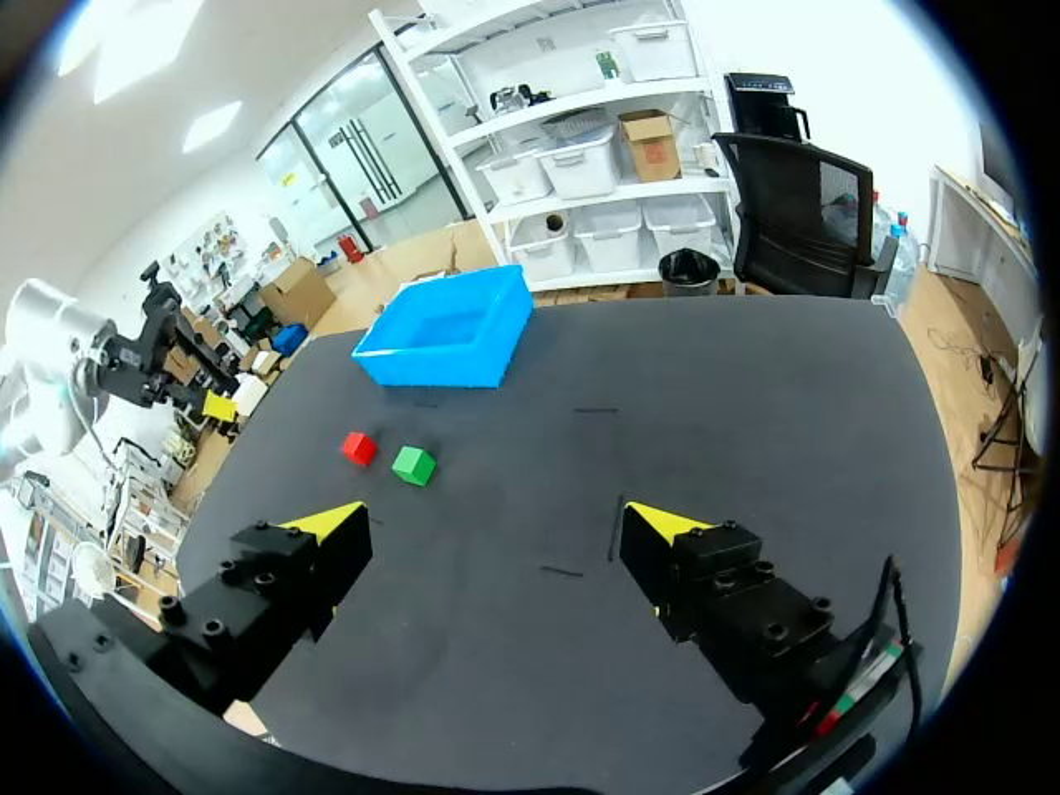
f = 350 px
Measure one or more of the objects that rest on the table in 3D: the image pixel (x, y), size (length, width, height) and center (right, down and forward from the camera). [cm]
1. green cube: [414, 466]; [3.5, 3.0, 2.7]; [-12.1, 7.7, 35.6] cm

